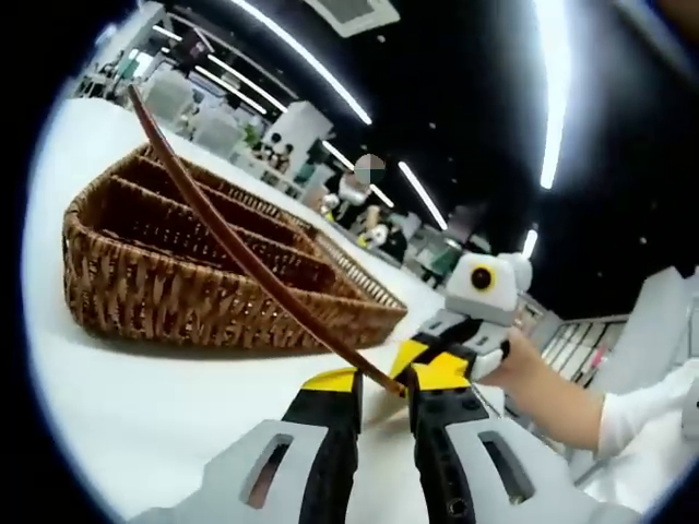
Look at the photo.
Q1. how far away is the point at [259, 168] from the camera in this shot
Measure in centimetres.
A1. about 208.9 centimetres

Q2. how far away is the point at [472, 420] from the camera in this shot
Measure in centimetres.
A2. about 6.2 centimetres

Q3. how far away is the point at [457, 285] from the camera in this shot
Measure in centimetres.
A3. about 22.5 centimetres

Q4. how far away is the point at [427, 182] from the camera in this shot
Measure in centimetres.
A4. about 419.1 centimetres

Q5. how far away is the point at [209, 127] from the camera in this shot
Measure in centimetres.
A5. about 126.9 centimetres

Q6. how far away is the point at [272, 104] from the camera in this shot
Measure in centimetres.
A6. about 331.0 centimetres

